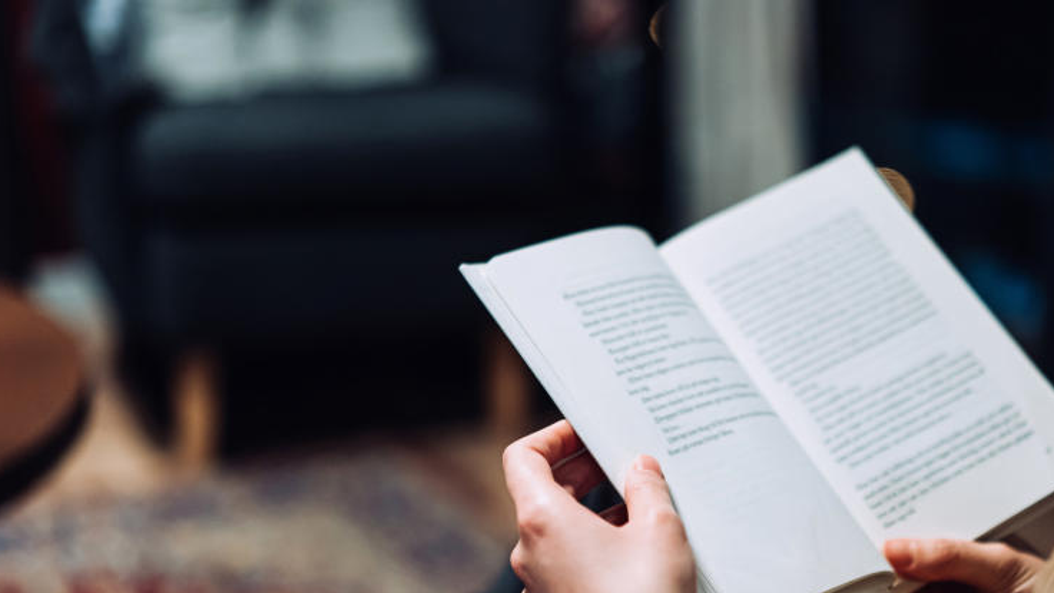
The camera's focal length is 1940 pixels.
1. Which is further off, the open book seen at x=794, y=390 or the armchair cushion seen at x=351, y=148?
The armchair cushion, it's more distant.
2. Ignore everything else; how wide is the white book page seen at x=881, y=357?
11.5 centimeters or so.
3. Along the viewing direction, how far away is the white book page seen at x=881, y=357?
Estimated at 97.4 centimeters.
